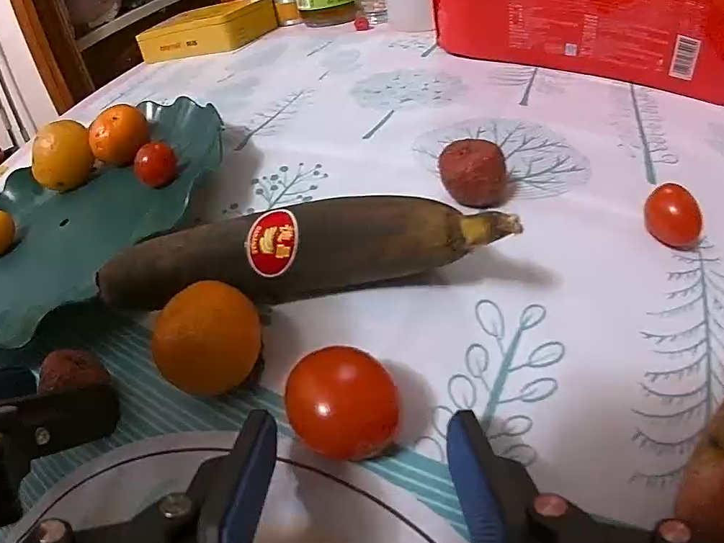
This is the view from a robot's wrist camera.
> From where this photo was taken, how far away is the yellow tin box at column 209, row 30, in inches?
17.0 inches
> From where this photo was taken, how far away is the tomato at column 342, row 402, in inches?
4.6 inches
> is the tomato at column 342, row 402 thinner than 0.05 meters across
yes
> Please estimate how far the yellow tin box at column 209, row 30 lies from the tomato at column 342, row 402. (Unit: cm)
50.8 centimeters
